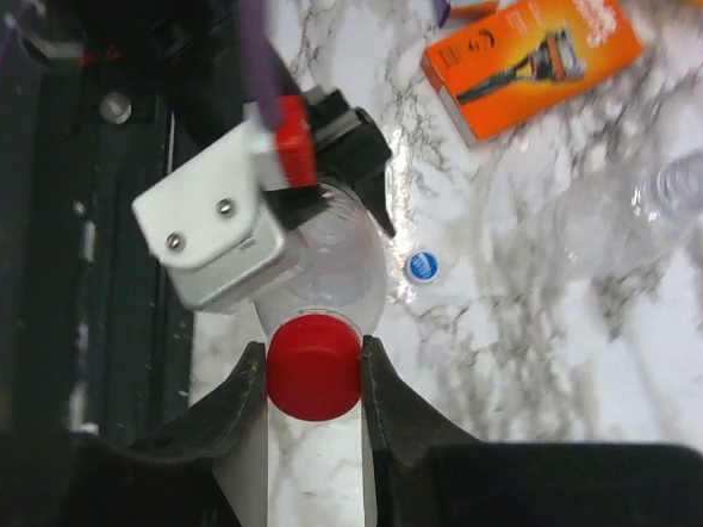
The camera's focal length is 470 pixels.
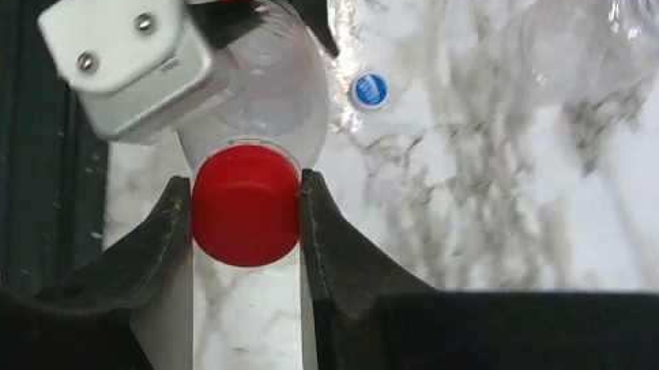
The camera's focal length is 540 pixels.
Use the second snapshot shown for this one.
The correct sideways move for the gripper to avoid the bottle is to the left.
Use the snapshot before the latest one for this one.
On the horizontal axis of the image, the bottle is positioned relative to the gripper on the right.
